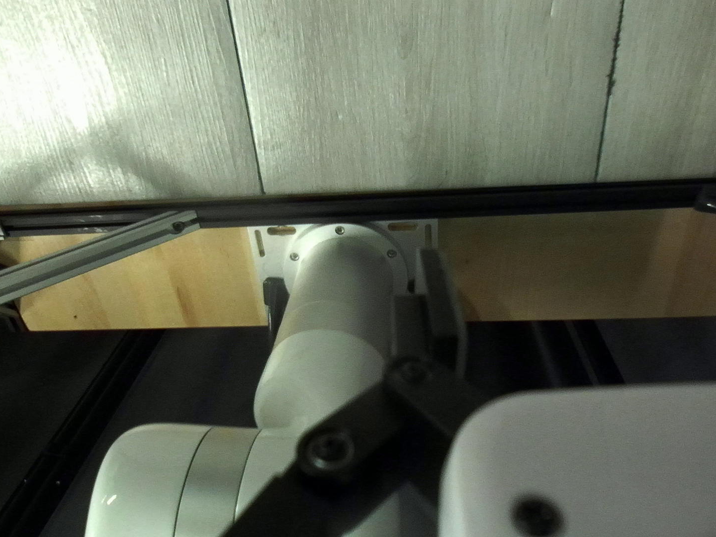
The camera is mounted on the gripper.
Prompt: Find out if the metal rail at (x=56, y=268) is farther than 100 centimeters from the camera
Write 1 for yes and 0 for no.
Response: 0

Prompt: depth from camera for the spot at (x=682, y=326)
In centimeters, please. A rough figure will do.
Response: approximately 64 centimeters

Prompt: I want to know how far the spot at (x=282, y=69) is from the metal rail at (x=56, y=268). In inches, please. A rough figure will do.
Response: approximately 10 inches

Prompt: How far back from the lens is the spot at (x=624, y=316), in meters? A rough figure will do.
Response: approximately 0.54 meters

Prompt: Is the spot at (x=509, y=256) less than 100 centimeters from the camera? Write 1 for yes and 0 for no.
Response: 1

